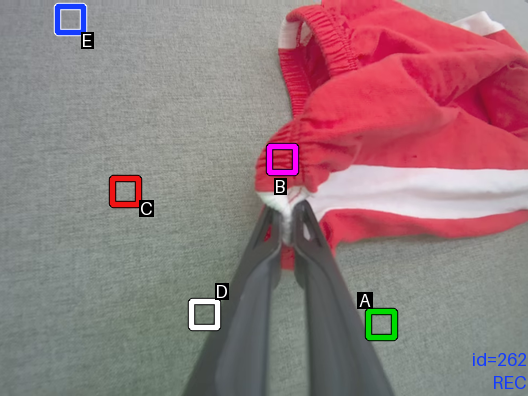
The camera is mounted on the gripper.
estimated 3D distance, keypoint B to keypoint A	11 centimetres
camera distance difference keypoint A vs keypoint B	4 centimetres
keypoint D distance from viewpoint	12 centimetres
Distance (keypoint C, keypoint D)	7 centimetres
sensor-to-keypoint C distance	13 centimetres
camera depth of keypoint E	17 centimetres
